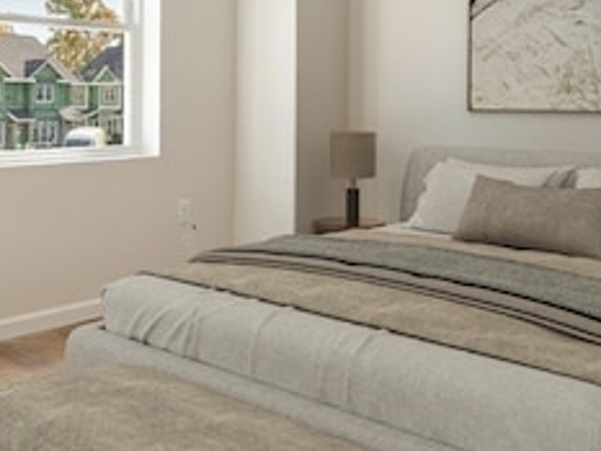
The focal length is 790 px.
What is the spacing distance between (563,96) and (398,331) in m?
2.17

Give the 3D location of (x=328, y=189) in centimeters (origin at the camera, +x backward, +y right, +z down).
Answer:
(-472, 17, -23)

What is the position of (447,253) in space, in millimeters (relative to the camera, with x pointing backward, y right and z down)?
(-2856, 524, 90)

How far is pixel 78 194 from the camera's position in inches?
162

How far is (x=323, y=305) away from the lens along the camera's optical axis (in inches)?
92.0

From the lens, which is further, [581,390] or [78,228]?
[78,228]

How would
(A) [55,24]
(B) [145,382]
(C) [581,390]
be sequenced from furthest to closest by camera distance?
1. (A) [55,24]
2. (B) [145,382]
3. (C) [581,390]

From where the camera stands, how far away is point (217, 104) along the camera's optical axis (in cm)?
468

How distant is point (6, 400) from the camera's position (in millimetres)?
2070

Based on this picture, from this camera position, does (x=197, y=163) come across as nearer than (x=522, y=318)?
No

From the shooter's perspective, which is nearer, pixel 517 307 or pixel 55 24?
pixel 517 307

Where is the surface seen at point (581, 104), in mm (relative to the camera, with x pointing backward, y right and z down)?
(-3763, 1363, -591)

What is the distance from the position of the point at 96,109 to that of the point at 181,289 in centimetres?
195

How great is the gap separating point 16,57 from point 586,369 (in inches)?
121

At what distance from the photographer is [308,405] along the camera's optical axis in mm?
2171

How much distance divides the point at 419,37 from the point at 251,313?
251 centimetres

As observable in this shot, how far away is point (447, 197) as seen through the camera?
3.64 meters

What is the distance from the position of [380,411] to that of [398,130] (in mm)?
2721

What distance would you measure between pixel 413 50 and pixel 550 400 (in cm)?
296

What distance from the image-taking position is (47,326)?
409 centimetres

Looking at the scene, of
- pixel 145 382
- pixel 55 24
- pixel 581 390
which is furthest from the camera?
pixel 55 24

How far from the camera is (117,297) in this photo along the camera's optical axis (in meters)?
2.75

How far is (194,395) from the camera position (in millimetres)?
2075
